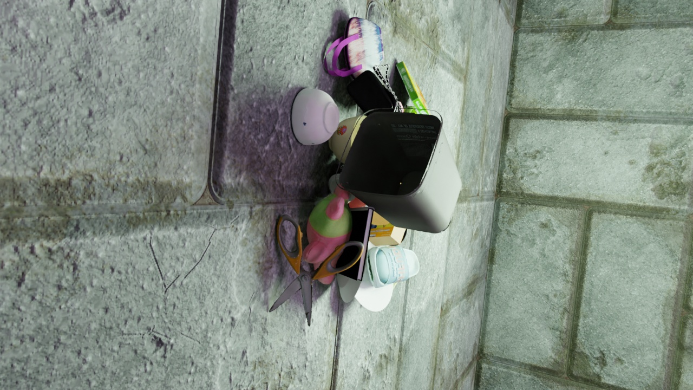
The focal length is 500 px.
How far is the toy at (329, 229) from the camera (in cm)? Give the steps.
Opposite edges: (346, 190), (314, 268)
Actual size across the line of sight ≈ 18.0 cm
Size in the image = √((346 - 314)² + (268 - 190)²) = 84 px
Distance = focal length × actual size / size in the image = 500 × 18.0 / 84 = 107.1 cm
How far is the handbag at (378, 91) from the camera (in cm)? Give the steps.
Opposite edges: (347, 86), (403, 111)
Actual size across the line of sight ≈ 14.0 cm
Size in the image = √((403 - 347)² + (111 - 86)²) = 61 px
Distance = focal length × actual size / size in the image = 500 × 14.0 / 61 = 114.8 cm
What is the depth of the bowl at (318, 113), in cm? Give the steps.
Opposite edges: (315, 88), (315, 145)
Actual size across the line of sight ≈ 11.3 cm
Size in the image = 145 - 88 = 57 px
Distance = focal length × actual size / size in the image = 500 × 11.3 / 57 = 99.1 cm
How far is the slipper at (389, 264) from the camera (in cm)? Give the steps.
Opposite edges: (366, 268), (419, 268)
Actual size across the line of sight ≈ 14.1 cm
Size in the image = 419 - 366 = 53 px
Distance = focal length × actual size / size in the image = 500 × 14.1 / 53 = 133.0 cm
